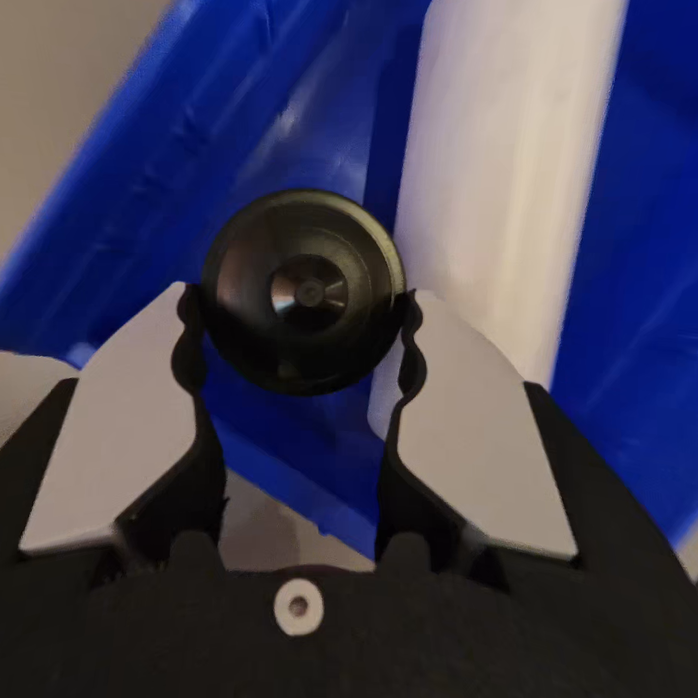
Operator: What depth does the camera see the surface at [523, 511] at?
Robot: Depth: 6.9 centimeters.
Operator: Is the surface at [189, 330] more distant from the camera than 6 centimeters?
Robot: yes
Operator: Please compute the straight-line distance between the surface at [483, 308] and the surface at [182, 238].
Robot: Close to 13.7 centimeters.
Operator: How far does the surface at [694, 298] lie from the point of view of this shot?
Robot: Approximately 18.3 centimeters.
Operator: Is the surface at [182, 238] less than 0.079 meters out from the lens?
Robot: no
